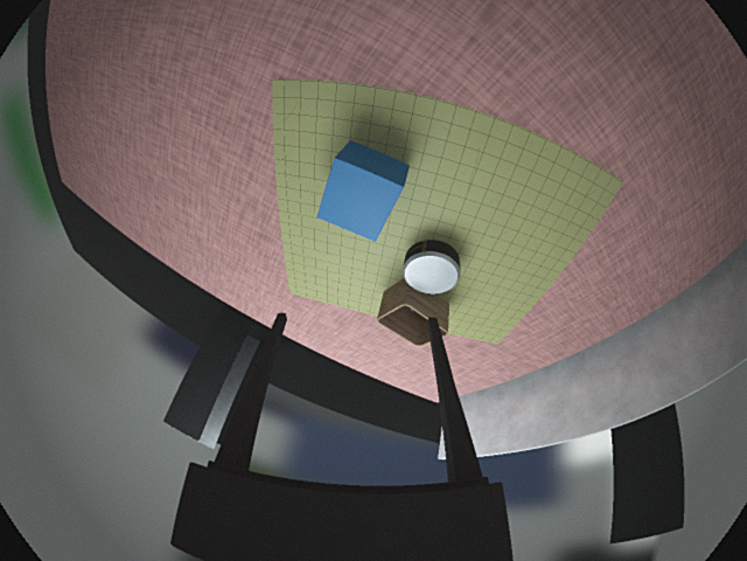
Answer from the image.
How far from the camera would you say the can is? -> Approximately 371 mm.
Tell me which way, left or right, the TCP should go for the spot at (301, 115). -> Left.
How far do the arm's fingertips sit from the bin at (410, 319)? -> Approximately 346 mm.
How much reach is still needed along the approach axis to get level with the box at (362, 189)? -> Approximately 157 mm.
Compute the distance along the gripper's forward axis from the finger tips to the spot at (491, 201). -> Approximately 190 mm.
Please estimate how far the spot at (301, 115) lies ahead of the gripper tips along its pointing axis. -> Approximately 221 mm.
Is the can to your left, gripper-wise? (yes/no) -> No.
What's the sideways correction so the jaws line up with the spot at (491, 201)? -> 160 mm to the right.
